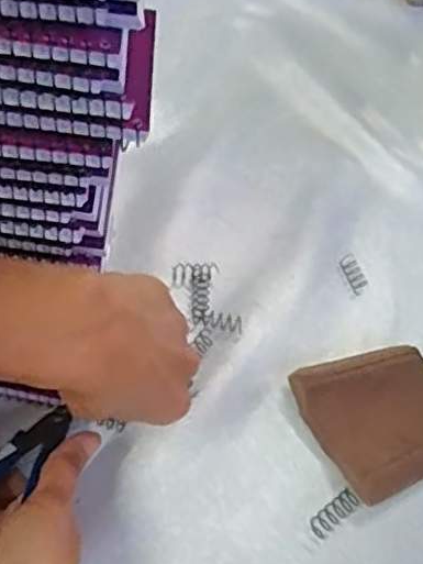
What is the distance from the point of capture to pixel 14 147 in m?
0.265

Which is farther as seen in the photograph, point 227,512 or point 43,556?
point 227,512

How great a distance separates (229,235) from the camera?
53.2cm

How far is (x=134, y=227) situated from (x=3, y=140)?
0.245 m

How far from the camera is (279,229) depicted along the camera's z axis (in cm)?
54.8

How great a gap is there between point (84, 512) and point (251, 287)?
0.198 meters

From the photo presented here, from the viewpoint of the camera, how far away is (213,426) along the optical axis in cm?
43.6

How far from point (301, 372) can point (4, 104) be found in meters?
0.271

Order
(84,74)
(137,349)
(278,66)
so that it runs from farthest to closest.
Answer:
(278,66), (137,349), (84,74)

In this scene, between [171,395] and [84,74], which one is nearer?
[84,74]

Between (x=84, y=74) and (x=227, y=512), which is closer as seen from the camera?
(x=84, y=74)

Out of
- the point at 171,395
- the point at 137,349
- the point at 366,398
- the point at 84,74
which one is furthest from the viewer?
the point at 366,398

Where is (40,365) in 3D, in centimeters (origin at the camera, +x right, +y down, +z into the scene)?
(-6.5, 3.2, 26.8)

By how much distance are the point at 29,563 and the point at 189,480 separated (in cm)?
13.2

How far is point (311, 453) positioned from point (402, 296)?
14.9 centimetres

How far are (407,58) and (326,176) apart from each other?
217mm

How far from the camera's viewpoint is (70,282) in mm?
278

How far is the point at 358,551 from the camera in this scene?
15.96 inches

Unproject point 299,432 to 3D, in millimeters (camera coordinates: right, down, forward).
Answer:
(54, 94, 446)

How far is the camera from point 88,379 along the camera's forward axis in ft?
0.927

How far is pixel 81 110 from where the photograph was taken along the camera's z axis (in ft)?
0.839

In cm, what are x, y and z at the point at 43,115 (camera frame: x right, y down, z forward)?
(-6.2, -6.1, 25.8)

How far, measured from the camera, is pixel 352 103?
2.146 feet
